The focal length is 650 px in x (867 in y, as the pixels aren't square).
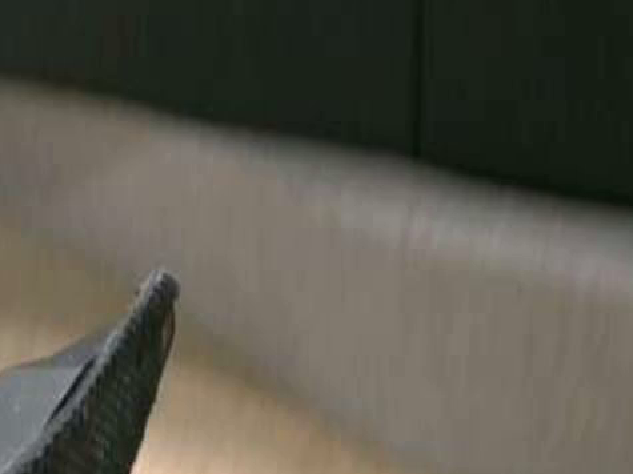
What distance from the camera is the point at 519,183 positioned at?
1.287 ft

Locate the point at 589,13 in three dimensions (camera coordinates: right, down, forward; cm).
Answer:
(14.7, -9.0, 34.1)

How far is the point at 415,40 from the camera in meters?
0.39

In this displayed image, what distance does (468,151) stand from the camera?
0.40 meters

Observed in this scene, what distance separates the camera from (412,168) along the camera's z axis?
1.376 feet

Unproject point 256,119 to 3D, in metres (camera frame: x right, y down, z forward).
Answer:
(-0.039, -0.060, 0.466)

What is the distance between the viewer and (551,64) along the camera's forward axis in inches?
14.16

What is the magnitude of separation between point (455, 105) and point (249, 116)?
5.84 inches

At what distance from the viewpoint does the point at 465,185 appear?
407 mm

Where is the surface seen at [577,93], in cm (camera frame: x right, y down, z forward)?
(14.8, -6.1, 35.9)

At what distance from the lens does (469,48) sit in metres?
0.38

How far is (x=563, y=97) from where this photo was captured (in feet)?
1.19

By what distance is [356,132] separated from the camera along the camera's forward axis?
1.412 feet
